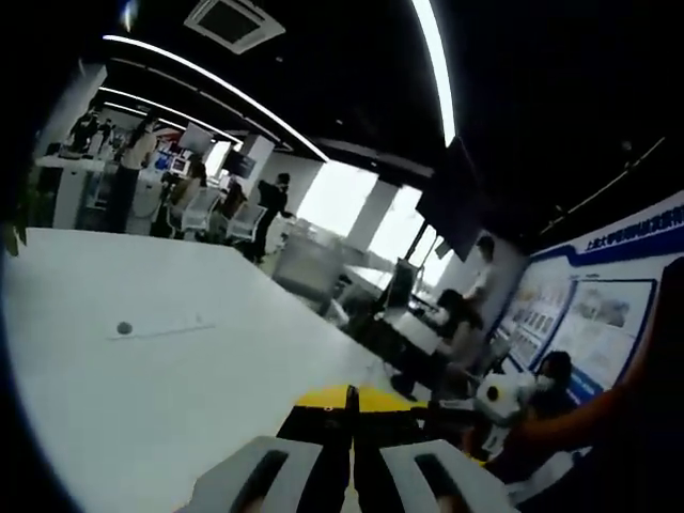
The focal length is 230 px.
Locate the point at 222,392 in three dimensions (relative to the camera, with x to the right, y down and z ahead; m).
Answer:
(-0.242, 0.209, 0.328)

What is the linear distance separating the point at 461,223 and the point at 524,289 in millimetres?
3144

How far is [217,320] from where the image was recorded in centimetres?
51.3

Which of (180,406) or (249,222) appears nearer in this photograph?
(180,406)

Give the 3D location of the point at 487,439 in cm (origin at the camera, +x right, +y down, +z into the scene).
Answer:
(18.2, 21.8, 20.9)

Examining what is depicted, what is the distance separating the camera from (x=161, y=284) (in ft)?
1.57

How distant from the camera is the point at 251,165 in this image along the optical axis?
3.03 m

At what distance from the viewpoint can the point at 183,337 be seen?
38.2 centimetres

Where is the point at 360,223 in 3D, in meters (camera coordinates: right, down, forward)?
(0.148, -1.246, 5.001)

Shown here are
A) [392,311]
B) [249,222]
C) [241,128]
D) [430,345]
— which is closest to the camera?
[430,345]

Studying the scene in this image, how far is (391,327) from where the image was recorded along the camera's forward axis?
84.0cm

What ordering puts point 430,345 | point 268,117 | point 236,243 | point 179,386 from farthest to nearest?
point 268,117 > point 236,243 > point 430,345 > point 179,386

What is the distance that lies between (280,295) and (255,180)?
6.09 metres

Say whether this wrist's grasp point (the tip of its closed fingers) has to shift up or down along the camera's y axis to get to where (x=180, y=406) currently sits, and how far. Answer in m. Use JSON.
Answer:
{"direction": "down", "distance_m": 0.156}

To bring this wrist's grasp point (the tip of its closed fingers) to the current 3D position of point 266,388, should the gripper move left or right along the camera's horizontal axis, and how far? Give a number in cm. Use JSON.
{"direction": "left", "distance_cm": 17.8}

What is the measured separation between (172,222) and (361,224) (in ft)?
12.62

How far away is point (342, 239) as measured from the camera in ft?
16.79

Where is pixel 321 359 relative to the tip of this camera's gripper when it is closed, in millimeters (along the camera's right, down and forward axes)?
(-90, 176, 484)

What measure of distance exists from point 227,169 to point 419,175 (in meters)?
3.52

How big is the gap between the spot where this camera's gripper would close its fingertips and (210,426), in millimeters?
315

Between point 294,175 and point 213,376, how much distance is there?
19.999 feet

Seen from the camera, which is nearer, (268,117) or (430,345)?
(430,345)

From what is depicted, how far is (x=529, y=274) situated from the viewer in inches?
118.84

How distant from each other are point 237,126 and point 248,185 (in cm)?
192.9

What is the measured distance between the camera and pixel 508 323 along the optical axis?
291.0 cm

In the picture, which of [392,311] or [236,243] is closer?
[392,311]

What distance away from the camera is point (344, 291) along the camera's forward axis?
7.786ft
